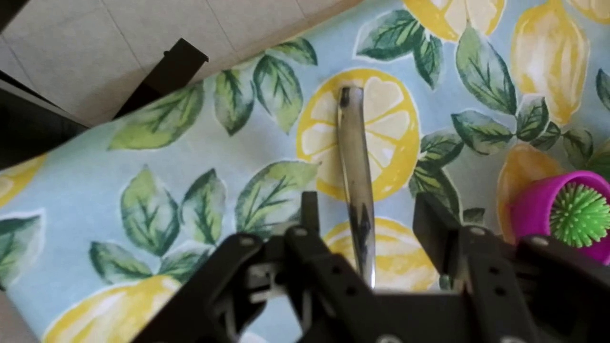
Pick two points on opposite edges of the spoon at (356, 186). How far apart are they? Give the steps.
Actual size: about 1.5 cm
Edges: (344, 188), (371, 185)
Size in the image = sqrt((371 - 344)^2 + (188 - 185)^2) = 27 px
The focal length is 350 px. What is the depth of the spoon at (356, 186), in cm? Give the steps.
Distance from the camera = focal length * actual size / size in the image = 350 * 1.5 / 27 = 19.4 cm
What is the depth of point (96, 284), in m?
0.161
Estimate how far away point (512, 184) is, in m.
0.226
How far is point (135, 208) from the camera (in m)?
0.167
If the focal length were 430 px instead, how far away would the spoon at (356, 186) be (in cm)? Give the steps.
Distance from the camera = focal length * actual size / size in the image = 430 * 1.5 / 27 = 23.9 cm
